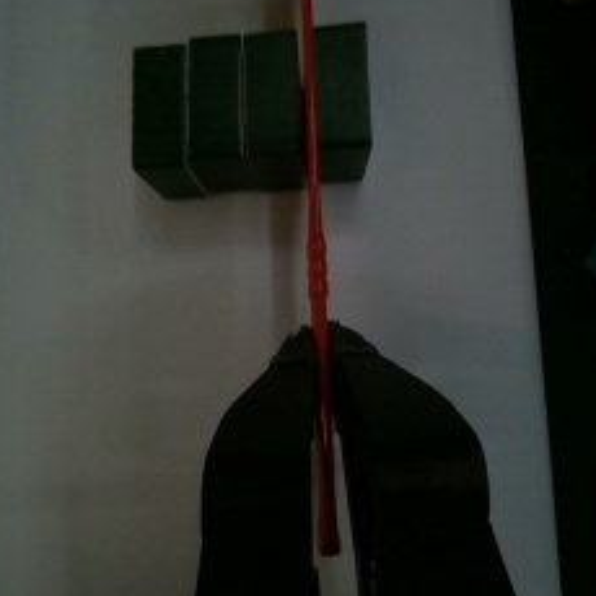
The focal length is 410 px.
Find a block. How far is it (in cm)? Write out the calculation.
Location: (159, 73)
Edge pixels: (133, 126), (184, 120)
Span in the image = sqrt((184 - 133)^2 + (126 - 120)^2) = 51 px
True span: about 1.9 cm
Depth = focal length * true span / span in the image = 410 * 1.9 / 51 = 15.3 cm
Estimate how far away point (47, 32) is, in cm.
18.4
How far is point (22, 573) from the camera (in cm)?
17.1
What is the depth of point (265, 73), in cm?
14.5
